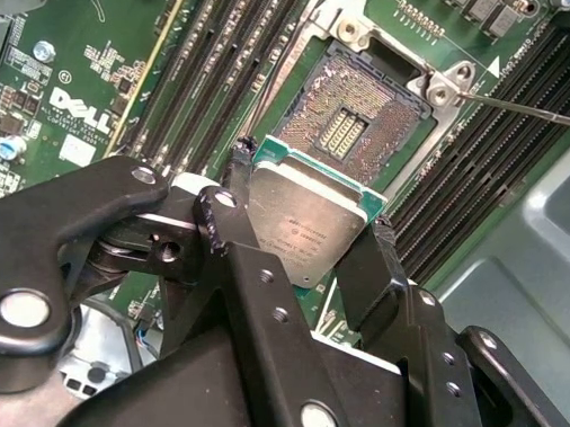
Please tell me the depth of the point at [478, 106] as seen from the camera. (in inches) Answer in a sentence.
The range from the camera to the point at [478, 106] is 7.6 in.
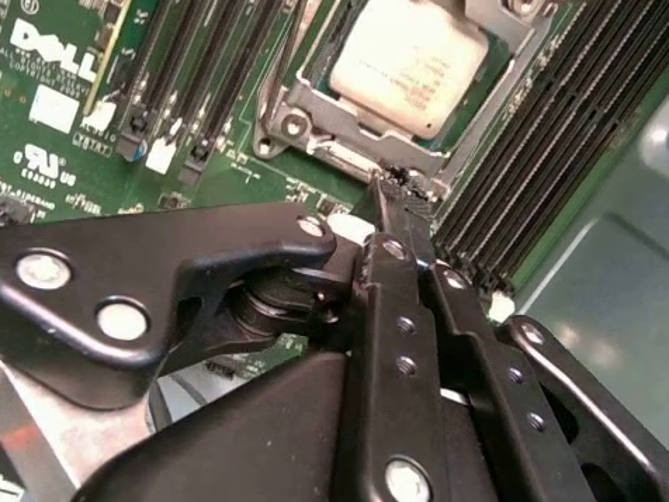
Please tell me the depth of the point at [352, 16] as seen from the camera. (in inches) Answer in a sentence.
The range from the camera to the point at [352, 16] is 6.8 in.
